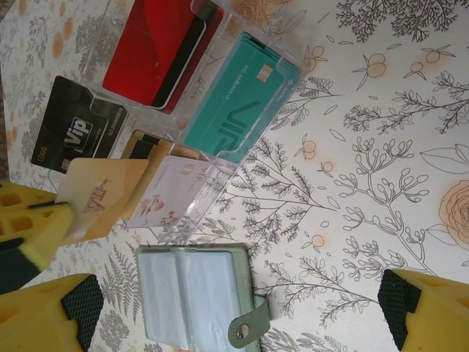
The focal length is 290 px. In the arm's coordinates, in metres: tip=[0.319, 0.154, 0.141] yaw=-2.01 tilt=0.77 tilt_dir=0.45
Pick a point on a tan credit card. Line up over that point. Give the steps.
Tan credit card: at (98, 186)
Where the gripper would land: (351, 227)
Offset right in the picture ≈ -0.138 m
Offset up in the picture ≈ 0.031 m
Picture right, in the arm's axes = (cos(yaw), sin(yaw)) = (cos(-2.01), sin(-2.01)) = (-0.425, -0.905)
Picture up, in the arm's axes = (-sin(yaw), cos(yaw)) = (0.905, -0.425)
Move = offset right * picture right + offset up * picture up = -0.138 * (-0.425, -0.905) + 0.031 * (0.905, -0.425) = (0.087, 0.112) m
Goal = tip + move = (0.319, 0.154) + (0.087, 0.112) = (0.406, 0.266) m
Distance to move = sqrt(0.087^2 + 0.112^2) = 0.142 m
Lined up before moving (within 0.02 m)? 0.142 >= 0.02, so no
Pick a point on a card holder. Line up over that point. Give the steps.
Card holder: at (196, 292)
Where the gripper would land: (351, 227)
Offset right in the picture ≈ -0.142 m
Offset up in the picture ≈ -0.073 m
Picture right, in the arm's axes = (cos(yaw), sin(yaw)) = (cos(-2.01), sin(-2.01)) = (-0.425, -0.905)
Picture up, in the arm's axes = (-sin(yaw), cos(yaw)) = (0.905, -0.425)
Move = offset right * picture right + offset up * picture up = -0.142 * (-0.425, -0.905) + (-0.073) * (0.905, -0.425) = (-0.006, 0.160) m
Goal = tip + move = (0.319, 0.154) + (-0.006, 0.160) = (0.313, 0.314) m
Distance to move = sqrt((-0.006)^2 + 0.160^2) = 0.160 m
Lined up before moving (within 0.02 m)? 0.160 >= 0.02, so no
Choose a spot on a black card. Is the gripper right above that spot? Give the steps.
Black card: at (77, 130)
Where the gripper would land: (351, 227)
Offset right in the picture ≈ -0.186 m
Offset up in the picture ≈ 0.077 m
Picture right, in the arm's axes = (cos(yaw), sin(yaw)) = (cos(-2.01), sin(-2.01)) = (-0.425, -0.905)
Picture up, in the arm's axes = (-sin(yaw), cos(yaw)) = (0.905, -0.425)
Move = offset right * picture right + offset up * picture up = -0.186 * (-0.425, -0.905) + 0.077 * (0.905, -0.425) = (0.149, 0.136) m
Goal = tip + move = (0.319, 0.154) + (0.149, 0.136) = (0.468, 0.290) m
Distance to move = sqrt(0.149^2 + 0.136^2) = 0.202 m
Lined up (within 0.02 m)? 0.202 >= 0.02, so no
